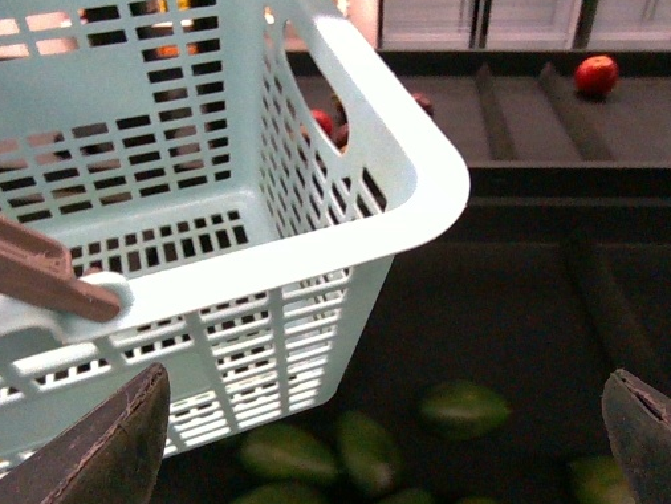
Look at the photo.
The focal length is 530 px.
How far from the camera would you say the point at (157, 464) is?
Answer:
Estimated at 3.7 in.
How far from the camera would you say the point at (367, 308) is?
Answer:
Estimated at 9.0 in.
How far from the camera would you say the point at (191, 253) is?
Answer:
Estimated at 16.0 in.
How far from the camera would you say the point at (41, 256) is?
Answer:
Estimated at 5.3 in.
How far from the camera would you say the point at (422, 179) is?
Answer:
Estimated at 7.2 in.
